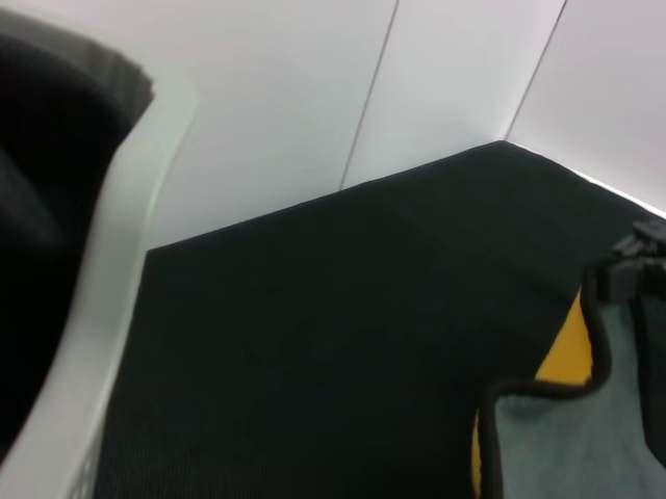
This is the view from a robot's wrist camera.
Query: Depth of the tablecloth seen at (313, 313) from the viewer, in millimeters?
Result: Approximately 433 mm.
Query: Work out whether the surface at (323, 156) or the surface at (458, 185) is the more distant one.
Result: The surface at (458, 185).
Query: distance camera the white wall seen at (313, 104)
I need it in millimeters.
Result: Approximately 505 mm.
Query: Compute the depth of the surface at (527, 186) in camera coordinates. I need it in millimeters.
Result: Approximately 764 mm.
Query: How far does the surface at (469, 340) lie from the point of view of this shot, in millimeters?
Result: Approximately 458 mm.
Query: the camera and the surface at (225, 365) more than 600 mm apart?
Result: No.
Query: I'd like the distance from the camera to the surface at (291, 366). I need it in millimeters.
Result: Approximately 382 mm.
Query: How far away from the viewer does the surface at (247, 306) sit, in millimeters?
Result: Approximately 419 mm.
